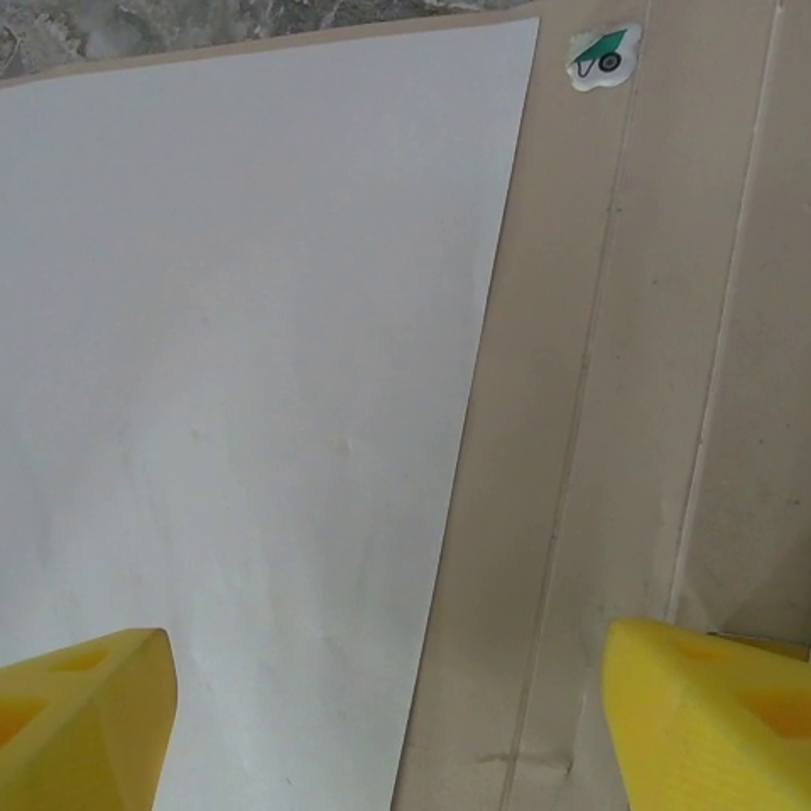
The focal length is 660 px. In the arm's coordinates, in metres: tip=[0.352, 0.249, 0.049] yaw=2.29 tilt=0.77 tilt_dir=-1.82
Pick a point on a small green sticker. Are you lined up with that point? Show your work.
Small green sticker: pixel (604, 51)
Where the gripper would land if lowered straight down: (463, 626)
Error right in the picture: about 0.032 m
Error up in the picture: about 0.101 m
Picture right, in the arm's axes = (cos(yaw), sin(yaw)) = (cos(2.29), sin(2.29)) = (-0.659, 0.752)
Picture up, in the arm's axes = (-sin(yaw), cos(yaw)) = (-0.752, -0.659)
Move = error right * picture right + error up * picture up = 0.032 * (-0.659, 0.752) + 0.101 * (-0.752, -0.659) = (-0.097, -0.042) m
Target = tip + move = (0.352, 0.249) + (-0.097, -0.042) = (0.255, 0.207) m
Length of the move = sqrt((-0.097)^2 + (-0.042)^2) = 0.106 m
Lined up (within 0.02 m)? 0.106 >= 0.02, so no
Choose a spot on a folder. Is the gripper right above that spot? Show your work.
Folder: pixel (632, 423)
Where the gripper would land if lowered straight down: (463, 626)
Error right in the picture: about 0.031 m
Error up in the picture: about 0.034 m
Picture right, in the arm's axes = (cos(yaw), sin(yaw)) = (cos(2.29), sin(2.29)) = (-0.659, 0.752)
Picture up, in the arm's axes = (-sin(yaw), cos(yaw)) = (-0.752, -0.659)
Move = error right * picture right + error up * picture up = 0.031 * (-0.659, 0.752) + 0.034 * (-0.752, -0.659) = (-0.046, 0.001) m
Target = tip + move = (0.352, 0.249) + (-0.046, 0.001) = (0.306, 0.250) m
Length of the move = sqrt((-0.046)^2 + 0.001^2) = 0.046 m
Lined up (within 0.02 m)? 0.046 >= 0.02, so no
